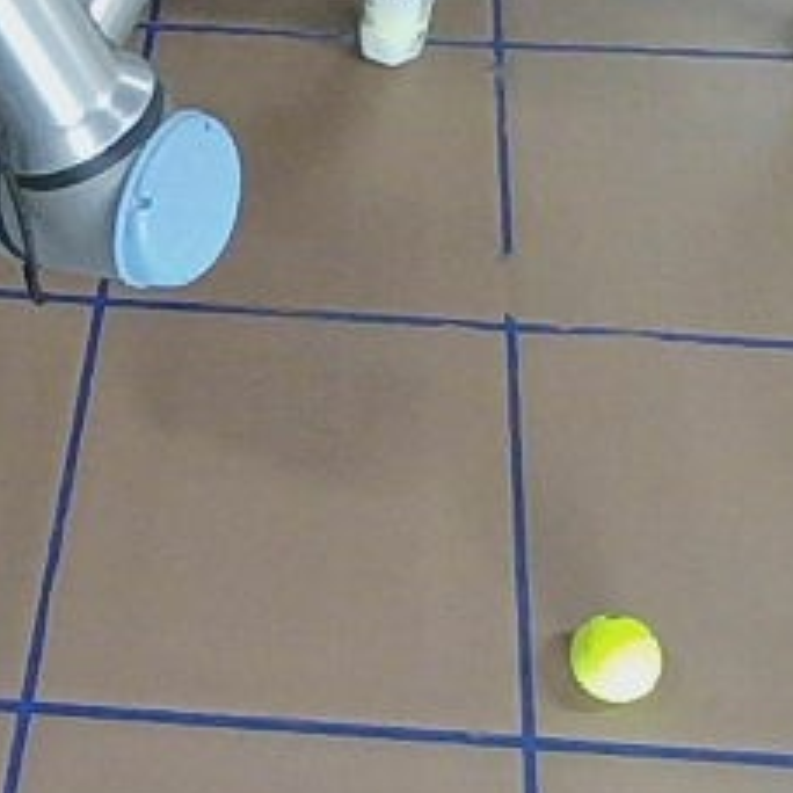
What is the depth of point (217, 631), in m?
1.059
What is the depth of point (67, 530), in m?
1.113
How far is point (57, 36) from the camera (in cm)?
75.6
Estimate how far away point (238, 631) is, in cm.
105.9
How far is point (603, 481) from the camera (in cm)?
113.9
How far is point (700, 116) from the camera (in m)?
1.402
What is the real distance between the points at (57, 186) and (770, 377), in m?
0.738
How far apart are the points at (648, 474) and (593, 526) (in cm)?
7.7
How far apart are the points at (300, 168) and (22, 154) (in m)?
0.586
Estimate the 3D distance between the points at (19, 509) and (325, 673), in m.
0.303
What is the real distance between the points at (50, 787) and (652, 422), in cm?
61.6
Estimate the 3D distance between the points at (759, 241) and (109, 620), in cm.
74.9
